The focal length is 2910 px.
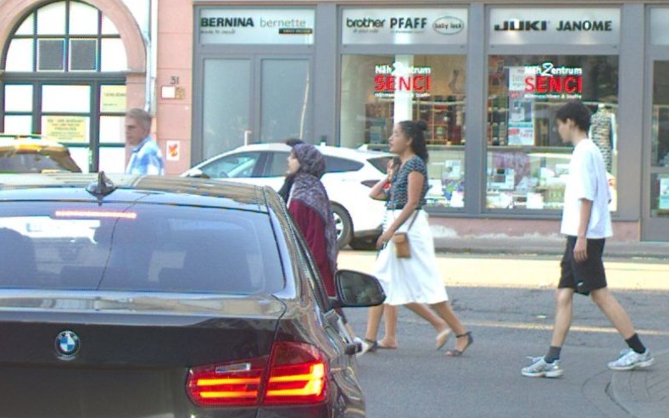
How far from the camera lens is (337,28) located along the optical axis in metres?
45.1

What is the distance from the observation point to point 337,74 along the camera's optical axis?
4490 centimetres

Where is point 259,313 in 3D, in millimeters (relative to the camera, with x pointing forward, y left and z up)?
(8820, 230, -314)

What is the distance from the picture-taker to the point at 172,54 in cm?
4582

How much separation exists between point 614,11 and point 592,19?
368mm

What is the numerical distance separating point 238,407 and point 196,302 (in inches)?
14.7

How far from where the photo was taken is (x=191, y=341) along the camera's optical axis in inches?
336

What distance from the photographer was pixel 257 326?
866 centimetres

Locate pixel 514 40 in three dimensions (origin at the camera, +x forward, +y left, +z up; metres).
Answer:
(43.95, -2.72, 2.54)

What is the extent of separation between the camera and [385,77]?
4651cm

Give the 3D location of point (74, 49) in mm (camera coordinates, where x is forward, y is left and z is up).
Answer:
(46708, 4193, 2542)

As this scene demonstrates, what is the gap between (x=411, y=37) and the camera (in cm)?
4452

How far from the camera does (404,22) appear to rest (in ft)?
146

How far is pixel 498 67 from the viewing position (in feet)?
144
